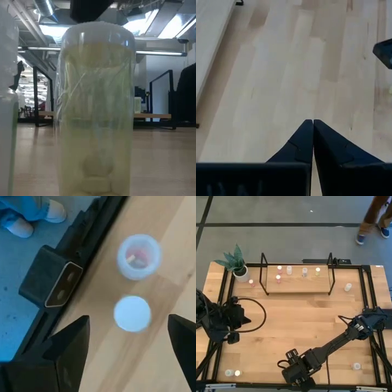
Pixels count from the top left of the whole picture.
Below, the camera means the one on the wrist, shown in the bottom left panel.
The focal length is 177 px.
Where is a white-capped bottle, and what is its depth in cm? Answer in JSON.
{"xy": [131, 312], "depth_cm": 13.0}
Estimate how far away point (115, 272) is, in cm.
19.1
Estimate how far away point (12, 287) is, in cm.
60.9
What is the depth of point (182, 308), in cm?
18.7
